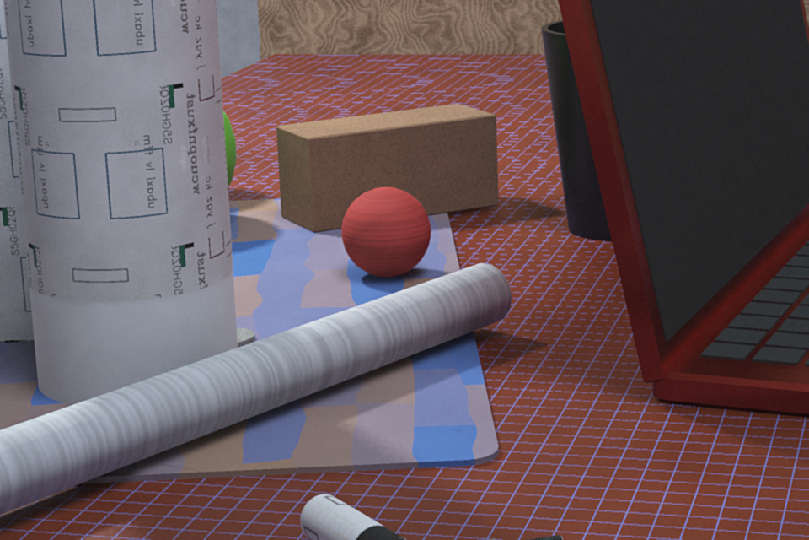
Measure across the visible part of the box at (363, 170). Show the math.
Real span ≈ 11.1 cm
Edge pixels: (280, 181), (496, 154)
Apparent span = √((496 − 280)² + (181 − 154)²) = 218 px
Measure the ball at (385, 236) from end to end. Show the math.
Real span ≈ 3.9 cm
Edge pixels: (385, 187), (385, 276)
Apparent span = 276 − 187 = 89 px
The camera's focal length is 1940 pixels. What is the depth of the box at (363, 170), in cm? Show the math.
Depth = focal length × real span / apparent span = 1940 × 11.1 / 218 = 98.8 cm
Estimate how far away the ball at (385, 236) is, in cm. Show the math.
Depth = focal length × real span / apparent span = 1940 × 3.9 / 89 = 85.0 cm
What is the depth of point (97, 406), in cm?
62.6
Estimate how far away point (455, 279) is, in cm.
76.1
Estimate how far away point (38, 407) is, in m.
0.707
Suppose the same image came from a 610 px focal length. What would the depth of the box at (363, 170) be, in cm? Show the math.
Depth = focal length × real span / apparent span = 610 × 11.1 / 218 = 31.1 cm
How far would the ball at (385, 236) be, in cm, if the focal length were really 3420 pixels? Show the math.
Depth = focal length × real span / apparent span = 3420 × 3.9 / 89 = 149.9 cm
